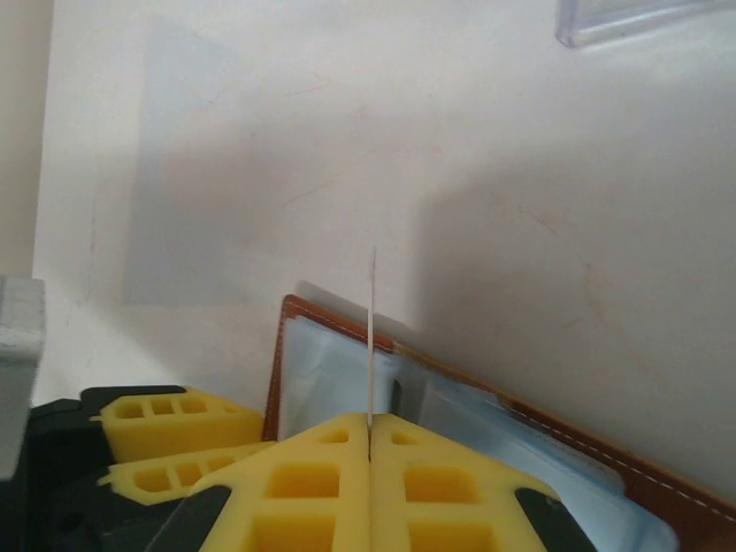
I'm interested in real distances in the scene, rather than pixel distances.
> What's the spatial distance between the point at (413, 148) and the point at (602, 209)? Tell me briefly.
About 6.5 cm.
> Estimate depth: the point at (588, 362). Tell me briefly.
Looks like 11.4 cm.
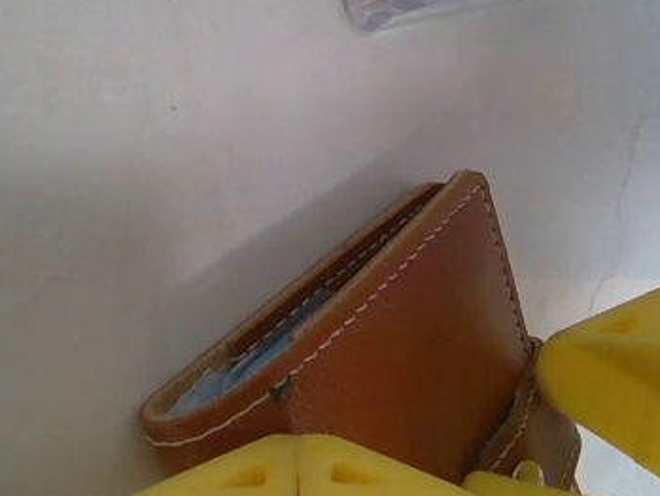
> What's the spatial distance between the point at (367, 332) and the point at (547, 368)? Tell me briefly.
About 5.2 cm.
> Estimate depth: the point at (241, 445). Tell me briefly.
Looks like 9.4 cm.
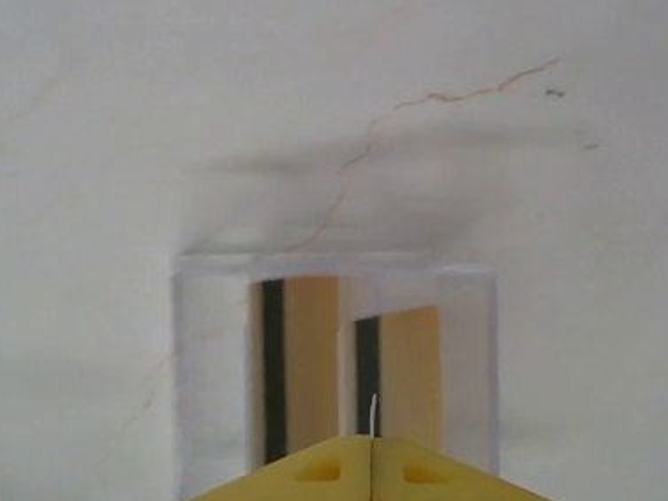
> What's the spatial distance between the point at (163, 306) and the point at (32, 11)? Tell me briefly.
About 12.8 cm.
> Estimate depth: the point at (145, 214). Tell me briefly.
Looks like 27.1 cm.
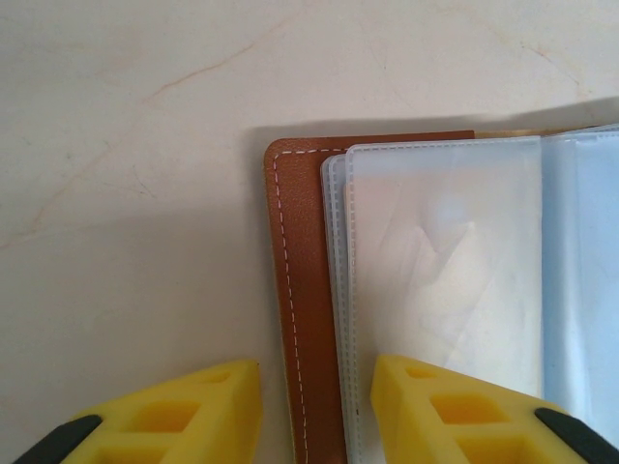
> What's the spatial distance between the point at (326, 182) and the point at (500, 243)? Tell me briefly.
About 5.3 cm.
> Estimate depth: the point at (426, 200). Tell me briefly.
Looks like 9.5 cm.
